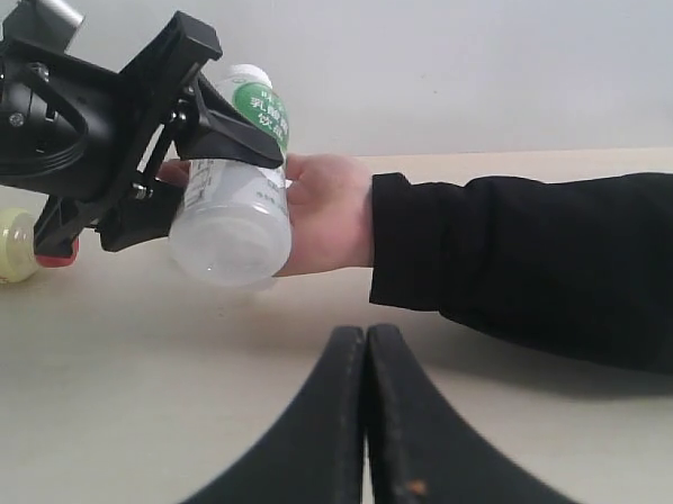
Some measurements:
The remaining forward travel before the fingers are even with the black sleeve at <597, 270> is 18.7 cm.
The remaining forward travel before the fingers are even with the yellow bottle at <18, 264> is 31.7 cm.
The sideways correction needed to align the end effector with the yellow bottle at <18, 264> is 27.7 cm left.
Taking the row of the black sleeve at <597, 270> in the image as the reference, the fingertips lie below it.
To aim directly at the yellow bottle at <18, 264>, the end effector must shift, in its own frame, down.
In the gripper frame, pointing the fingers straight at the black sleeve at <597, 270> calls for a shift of 13.8 cm right and 7.0 cm down.
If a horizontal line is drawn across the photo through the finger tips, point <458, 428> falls below it.
